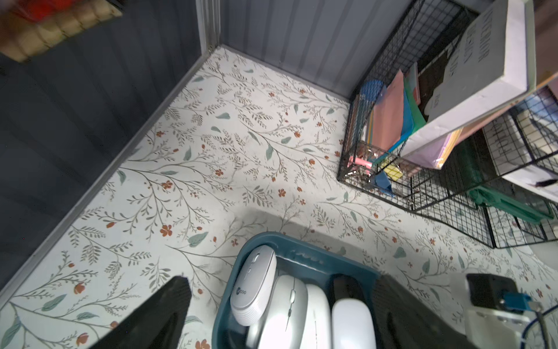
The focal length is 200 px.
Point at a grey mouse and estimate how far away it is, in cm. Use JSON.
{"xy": [283, 326], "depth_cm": 22.1}
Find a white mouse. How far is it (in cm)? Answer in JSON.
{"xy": [252, 287], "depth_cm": 21.9}
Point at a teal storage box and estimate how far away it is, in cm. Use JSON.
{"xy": [307, 262], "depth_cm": 32.1}
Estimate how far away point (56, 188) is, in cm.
30.0
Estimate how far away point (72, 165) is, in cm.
31.2
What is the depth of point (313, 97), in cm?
54.2
